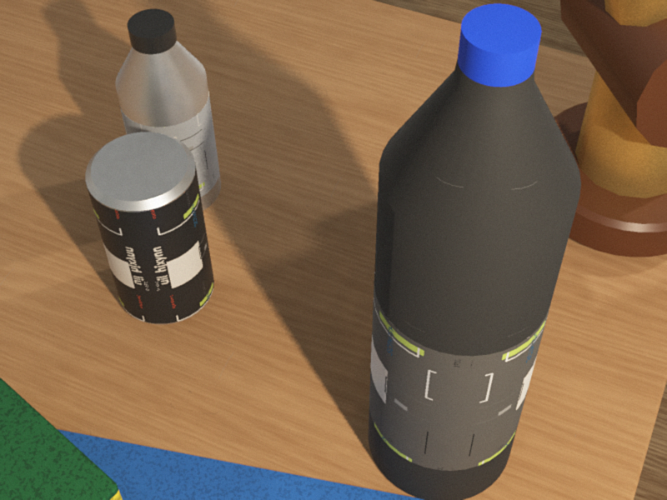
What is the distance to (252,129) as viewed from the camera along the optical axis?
2.601 ft

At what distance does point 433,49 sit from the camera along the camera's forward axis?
85.4 cm

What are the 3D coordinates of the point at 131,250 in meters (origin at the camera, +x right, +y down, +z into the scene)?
(-0.123, 0.000, 0.608)

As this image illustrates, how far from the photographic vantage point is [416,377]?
1.620ft

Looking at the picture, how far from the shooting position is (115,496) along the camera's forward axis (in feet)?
1.829

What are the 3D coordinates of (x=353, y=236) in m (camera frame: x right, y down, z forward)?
(0.014, -0.010, 0.721)

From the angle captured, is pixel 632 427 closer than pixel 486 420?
No

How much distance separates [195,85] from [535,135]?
1.054ft

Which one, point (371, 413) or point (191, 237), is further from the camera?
point (191, 237)

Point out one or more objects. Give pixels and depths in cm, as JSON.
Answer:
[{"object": "bottle", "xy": [466, 262], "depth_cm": 41.5}]

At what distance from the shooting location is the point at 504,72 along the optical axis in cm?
37.2

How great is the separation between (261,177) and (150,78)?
142 mm

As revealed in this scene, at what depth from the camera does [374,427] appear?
22.68 inches

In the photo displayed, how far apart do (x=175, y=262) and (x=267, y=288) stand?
0.287 feet

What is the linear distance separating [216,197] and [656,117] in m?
0.318

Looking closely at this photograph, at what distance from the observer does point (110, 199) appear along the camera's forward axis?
22.88 inches

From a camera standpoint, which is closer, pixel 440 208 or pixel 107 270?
pixel 440 208

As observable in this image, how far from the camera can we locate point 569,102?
0.811 metres
